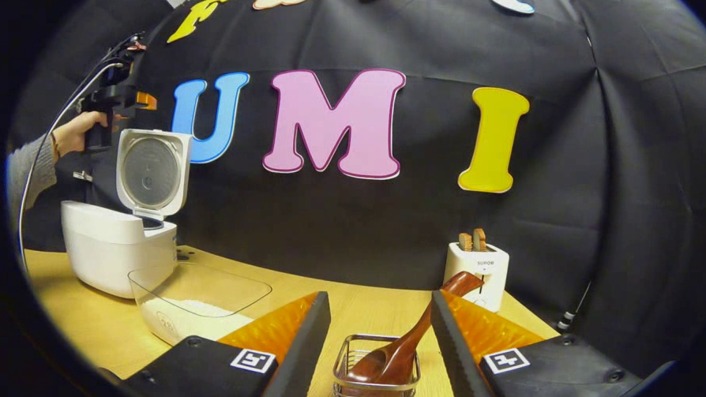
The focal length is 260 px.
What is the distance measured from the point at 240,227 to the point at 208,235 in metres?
0.15

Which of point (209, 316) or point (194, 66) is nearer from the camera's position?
point (209, 316)

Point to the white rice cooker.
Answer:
[118, 253]

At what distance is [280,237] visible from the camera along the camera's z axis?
71.1 centimetres

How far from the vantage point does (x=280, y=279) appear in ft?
2.27

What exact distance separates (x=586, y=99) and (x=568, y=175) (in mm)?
282

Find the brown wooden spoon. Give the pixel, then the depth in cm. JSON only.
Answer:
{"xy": [408, 344], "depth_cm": 21.4}

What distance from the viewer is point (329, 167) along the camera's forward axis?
63.6cm

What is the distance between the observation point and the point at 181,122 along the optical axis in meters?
0.66

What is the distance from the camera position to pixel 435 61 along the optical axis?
0.55 metres

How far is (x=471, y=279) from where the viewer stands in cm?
22.4

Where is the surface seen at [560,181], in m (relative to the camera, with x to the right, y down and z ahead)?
(0.536, -0.041, 0.500)

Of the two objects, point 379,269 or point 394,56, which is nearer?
point 394,56

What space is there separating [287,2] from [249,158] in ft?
2.09

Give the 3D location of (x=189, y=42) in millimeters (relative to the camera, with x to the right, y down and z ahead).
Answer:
(-670, -664, 653)

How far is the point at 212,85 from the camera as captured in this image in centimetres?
64.2

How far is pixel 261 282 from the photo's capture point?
0.64 metres

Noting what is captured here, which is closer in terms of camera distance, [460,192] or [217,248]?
[460,192]

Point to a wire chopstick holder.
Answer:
(374, 391)

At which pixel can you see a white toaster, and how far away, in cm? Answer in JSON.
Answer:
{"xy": [496, 269], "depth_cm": 44.4}

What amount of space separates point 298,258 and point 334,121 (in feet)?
1.47
